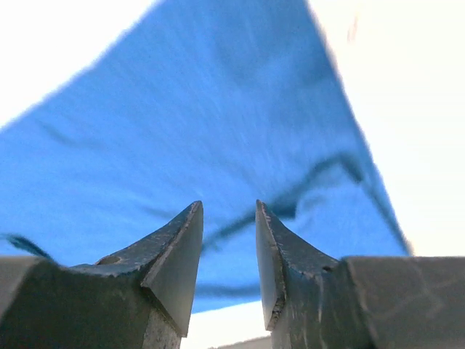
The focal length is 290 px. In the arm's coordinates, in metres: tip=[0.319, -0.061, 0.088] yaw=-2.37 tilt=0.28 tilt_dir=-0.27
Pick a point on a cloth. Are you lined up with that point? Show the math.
Cloth: at (203, 123)
Going straight down, the gripper lands at: (246, 137)
Gap right in the picture ≈ -0.033 m
Gap up in the picture ≈ 0.008 m
Picture right, in the arm's axes = (cos(yaw), sin(yaw)) = (cos(-2.37), sin(-2.37)) = (-0.717, -0.697)
Picture up, in the arm's axes = (-sin(yaw), cos(yaw)) = (0.697, -0.717)
Move = gap right * picture right + gap up * picture up = -0.033 * (-0.717, -0.697) + 0.008 * (0.697, -0.717) = (0.029, 0.017) m
Goal = tip + move = (0.319, -0.061) + (0.029, 0.017) = (0.348, -0.044) m
Distance to move = sqrt(0.029^2 + 0.017^2) = 0.034 m
Lined up (within 0.02 m)? 0.034 >= 0.02, so no
